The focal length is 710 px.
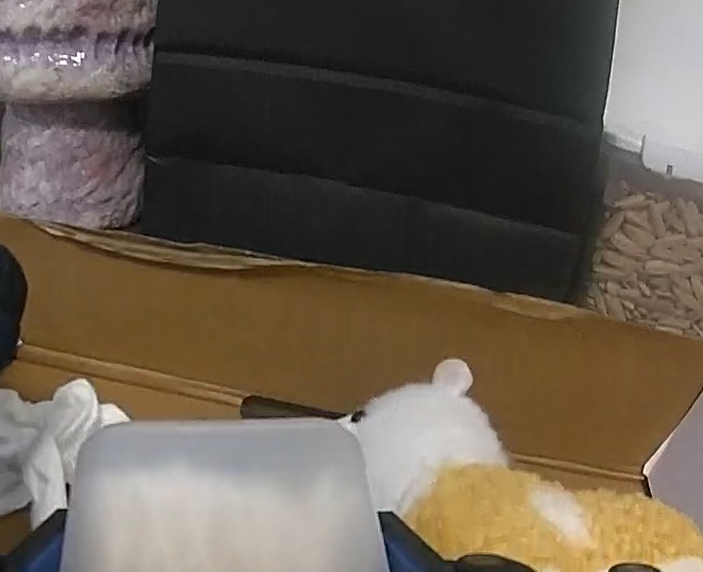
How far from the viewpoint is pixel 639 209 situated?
0.375 meters

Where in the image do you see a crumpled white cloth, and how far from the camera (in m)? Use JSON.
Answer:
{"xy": [45, 442], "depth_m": 0.209}

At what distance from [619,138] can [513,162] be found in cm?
6.2

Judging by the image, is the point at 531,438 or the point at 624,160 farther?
the point at 624,160

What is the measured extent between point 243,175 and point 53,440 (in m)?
0.225

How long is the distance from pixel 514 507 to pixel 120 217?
36.5 cm

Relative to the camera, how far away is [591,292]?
15.84 inches

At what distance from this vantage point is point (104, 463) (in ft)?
0.389

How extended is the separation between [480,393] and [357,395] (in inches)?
1.96

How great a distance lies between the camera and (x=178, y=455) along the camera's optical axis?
0.122 metres

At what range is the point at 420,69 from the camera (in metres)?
0.367

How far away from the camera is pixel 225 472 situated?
0.393 ft

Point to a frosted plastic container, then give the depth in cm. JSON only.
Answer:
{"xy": [225, 544], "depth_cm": 10.7}

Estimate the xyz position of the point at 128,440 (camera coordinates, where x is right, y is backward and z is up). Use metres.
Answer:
(-0.041, -0.124, -0.029)

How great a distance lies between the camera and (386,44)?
1.200 feet

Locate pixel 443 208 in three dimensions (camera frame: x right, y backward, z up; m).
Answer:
(0.052, -0.390, 0.043)

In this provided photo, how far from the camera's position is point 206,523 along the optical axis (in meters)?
0.110

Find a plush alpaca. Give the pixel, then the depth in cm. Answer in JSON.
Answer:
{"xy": [537, 508], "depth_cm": 16.8}

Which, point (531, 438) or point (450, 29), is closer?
point (531, 438)
